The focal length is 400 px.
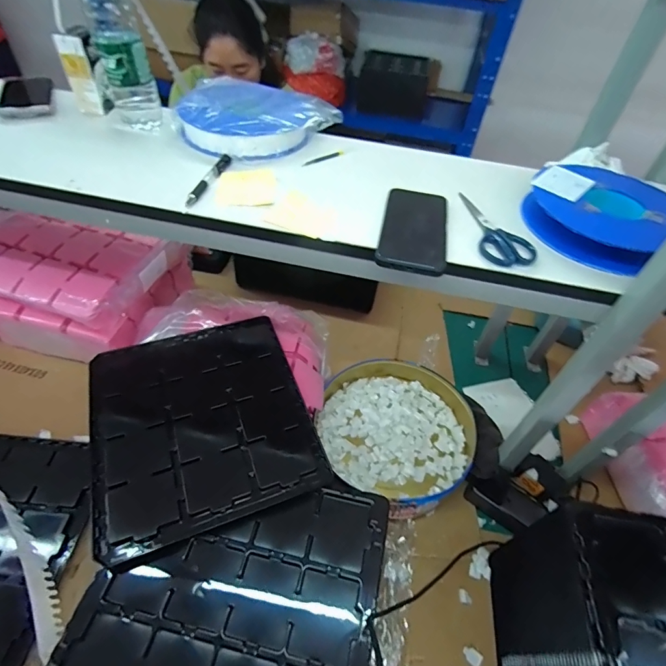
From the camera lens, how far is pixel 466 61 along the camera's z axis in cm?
214.6

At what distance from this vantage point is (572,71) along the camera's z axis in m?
2.094

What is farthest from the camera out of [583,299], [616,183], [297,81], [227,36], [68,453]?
[297,81]

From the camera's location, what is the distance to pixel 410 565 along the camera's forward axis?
0.658 metres

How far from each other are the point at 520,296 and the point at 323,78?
1.809 meters

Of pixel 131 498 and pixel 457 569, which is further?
pixel 457 569

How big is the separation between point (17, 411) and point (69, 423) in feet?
0.359

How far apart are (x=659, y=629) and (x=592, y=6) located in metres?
2.542

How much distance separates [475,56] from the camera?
210.9 cm

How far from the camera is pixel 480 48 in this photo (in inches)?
81.63

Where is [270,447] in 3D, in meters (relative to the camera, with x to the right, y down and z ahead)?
(-0.101, 0.186, 0.652)

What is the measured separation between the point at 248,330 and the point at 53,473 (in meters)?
0.429

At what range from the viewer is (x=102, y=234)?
83.0 centimetres

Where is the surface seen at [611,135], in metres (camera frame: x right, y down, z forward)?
(0.420, -0.297, 0.601)

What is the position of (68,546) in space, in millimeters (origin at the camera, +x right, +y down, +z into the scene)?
(-424, 343, 641)

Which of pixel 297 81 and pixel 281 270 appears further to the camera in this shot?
pixel 297 81

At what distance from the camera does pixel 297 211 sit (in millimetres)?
532

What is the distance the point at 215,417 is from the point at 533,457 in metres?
0.597

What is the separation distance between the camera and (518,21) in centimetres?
202.8

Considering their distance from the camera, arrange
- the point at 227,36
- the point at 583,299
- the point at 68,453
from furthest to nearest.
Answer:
the point at 227,36
the point at 68,453
the point at 583,299

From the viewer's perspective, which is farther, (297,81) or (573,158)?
(297,81)

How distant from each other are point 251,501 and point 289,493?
57 millimetres

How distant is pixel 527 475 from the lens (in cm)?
71.9
